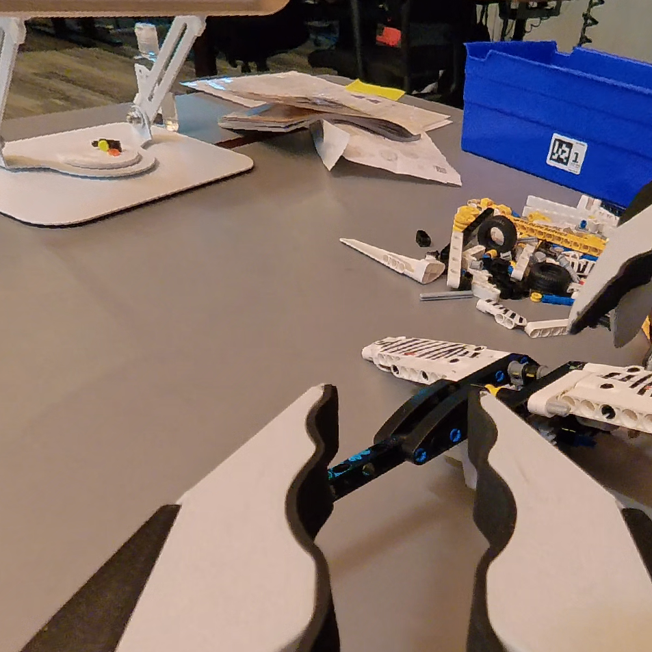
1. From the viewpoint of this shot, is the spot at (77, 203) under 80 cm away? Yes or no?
yes
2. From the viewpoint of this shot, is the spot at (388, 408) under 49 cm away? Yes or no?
yes
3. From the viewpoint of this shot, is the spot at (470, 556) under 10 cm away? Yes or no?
no
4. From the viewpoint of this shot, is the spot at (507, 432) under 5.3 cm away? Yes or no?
no
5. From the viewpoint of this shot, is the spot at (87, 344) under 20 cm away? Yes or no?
no
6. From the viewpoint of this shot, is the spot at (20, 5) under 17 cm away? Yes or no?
no
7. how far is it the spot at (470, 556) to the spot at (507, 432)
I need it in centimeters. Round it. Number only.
12
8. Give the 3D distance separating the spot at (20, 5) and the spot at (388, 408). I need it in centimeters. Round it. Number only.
30
